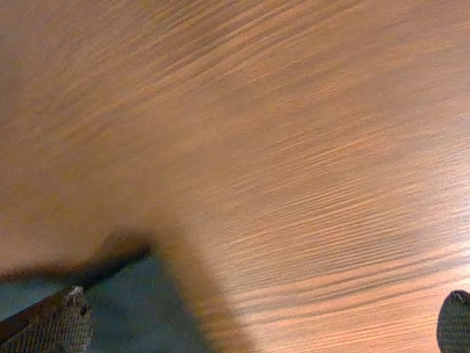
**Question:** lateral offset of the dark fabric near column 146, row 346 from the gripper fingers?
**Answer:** left: 3.8 inches

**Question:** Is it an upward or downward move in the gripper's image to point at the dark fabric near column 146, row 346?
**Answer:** down

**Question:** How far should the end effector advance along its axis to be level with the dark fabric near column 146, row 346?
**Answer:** about 5.7 inches

